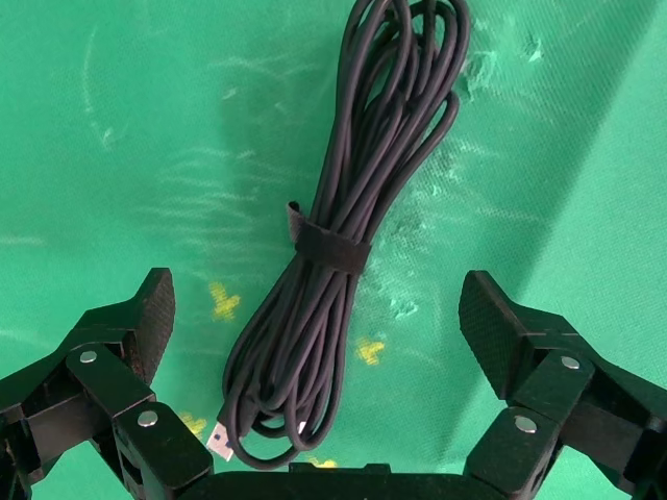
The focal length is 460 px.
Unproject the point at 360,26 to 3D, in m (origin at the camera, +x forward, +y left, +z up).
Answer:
(0.143, -0.008, 0.070)

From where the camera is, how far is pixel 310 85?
164 mm

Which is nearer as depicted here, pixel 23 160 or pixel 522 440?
pixel 522 440

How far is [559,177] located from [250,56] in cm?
12.4

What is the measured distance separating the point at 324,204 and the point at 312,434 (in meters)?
0.094

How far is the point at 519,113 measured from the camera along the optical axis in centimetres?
17.3

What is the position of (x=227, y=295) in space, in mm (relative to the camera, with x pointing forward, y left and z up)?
(180, 43, -18)

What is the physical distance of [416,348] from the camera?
0.193m

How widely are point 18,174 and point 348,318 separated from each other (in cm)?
13.7

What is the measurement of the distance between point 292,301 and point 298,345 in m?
0.016

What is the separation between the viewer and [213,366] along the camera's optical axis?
0.187 m

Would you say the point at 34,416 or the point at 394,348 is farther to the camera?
the point at 394,348

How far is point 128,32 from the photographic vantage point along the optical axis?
155 millimetres

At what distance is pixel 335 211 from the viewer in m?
0.155

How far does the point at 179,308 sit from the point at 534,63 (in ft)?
0.533

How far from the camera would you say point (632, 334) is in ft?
0.652

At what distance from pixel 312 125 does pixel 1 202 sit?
4.88 inches

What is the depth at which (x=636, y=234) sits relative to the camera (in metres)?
0.188

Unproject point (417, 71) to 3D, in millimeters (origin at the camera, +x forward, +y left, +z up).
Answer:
(148, -26, 57)

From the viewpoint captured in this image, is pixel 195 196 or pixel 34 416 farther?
pixel 195 196

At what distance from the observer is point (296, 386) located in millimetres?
167
